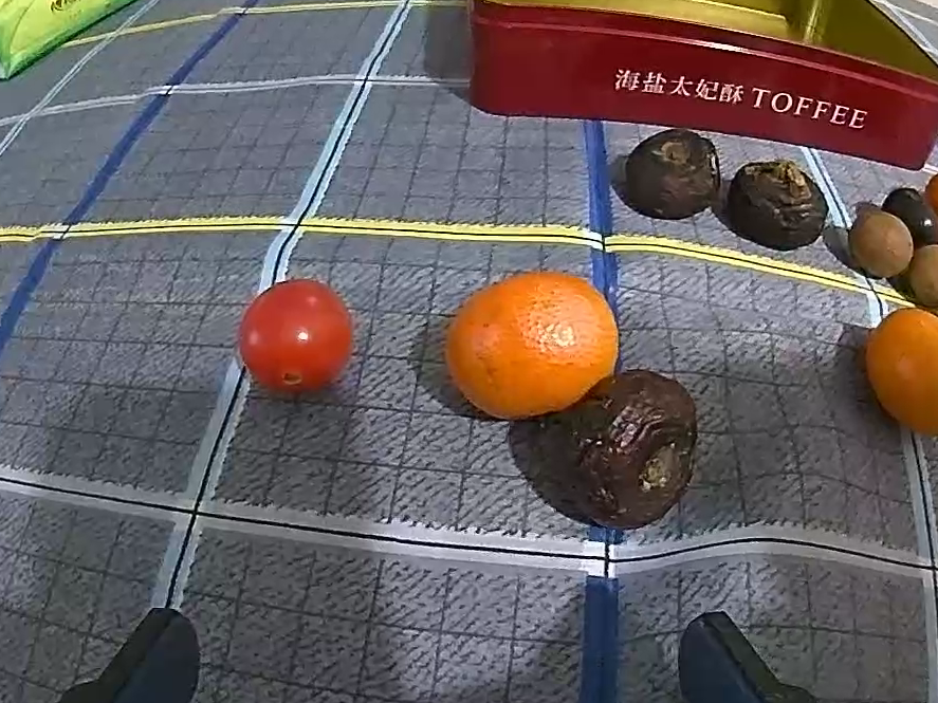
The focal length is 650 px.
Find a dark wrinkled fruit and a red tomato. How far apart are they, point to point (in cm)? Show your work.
Dark wrinkled fruit: pixel (621, 450), depth: about 13.3 cm
Red tomato: pixel (295, 336), depth: about 15.8 cm
Offset across the image: about 7.9 cm
Depth offset = 15.8 - 13.3 = 2.5 cm
Straight-line distance = sqrt(offset across the image^2 + depth offset^2) = sqrt(7.9^2 + 2.5^2) = 8.3 cm
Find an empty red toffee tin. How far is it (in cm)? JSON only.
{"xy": [711, 59], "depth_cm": 21.3}
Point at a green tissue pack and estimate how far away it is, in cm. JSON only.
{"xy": [47, 1], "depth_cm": 31.7}
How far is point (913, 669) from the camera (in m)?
0.126
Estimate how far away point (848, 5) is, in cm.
27.4
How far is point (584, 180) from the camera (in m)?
0.220
